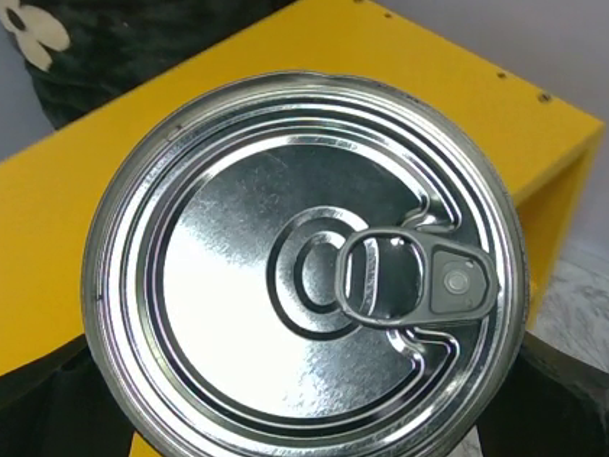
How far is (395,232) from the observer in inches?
4.19

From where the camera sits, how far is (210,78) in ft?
1.263

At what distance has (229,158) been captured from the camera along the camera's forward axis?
0.113 m

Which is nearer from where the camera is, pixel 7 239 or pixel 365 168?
pixel 365 168

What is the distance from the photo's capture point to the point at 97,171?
1.127ft

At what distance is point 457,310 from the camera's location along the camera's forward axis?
10.4 cm

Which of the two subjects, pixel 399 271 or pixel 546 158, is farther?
pixel 546 158

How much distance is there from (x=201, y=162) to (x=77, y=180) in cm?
25.6

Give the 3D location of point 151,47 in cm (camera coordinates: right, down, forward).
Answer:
(-13.5, -16.0, 50.4)

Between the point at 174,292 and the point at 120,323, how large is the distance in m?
0.011

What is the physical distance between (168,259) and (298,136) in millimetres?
35

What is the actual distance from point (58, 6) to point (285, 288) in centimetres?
48.5

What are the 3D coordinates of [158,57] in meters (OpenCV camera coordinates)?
(-0.131, -0.153, 0.511)

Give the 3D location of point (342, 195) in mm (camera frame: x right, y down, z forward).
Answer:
(7, -6, 112)

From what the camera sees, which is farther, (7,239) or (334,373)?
(7,239)

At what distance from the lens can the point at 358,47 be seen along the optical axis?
0.385 meters

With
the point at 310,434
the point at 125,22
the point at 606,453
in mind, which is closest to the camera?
the point at 606,453

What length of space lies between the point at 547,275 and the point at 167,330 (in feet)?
1.262

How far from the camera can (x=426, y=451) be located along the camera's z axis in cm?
10.3

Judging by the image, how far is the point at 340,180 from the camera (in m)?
0.113

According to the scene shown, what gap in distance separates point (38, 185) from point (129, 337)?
272 mm

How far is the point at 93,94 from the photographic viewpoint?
1.823ft

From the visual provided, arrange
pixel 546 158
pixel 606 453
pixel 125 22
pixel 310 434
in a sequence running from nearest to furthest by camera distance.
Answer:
pixel 606 453 → pixel 310 434 → pixel 546 158 → pixel 125 22
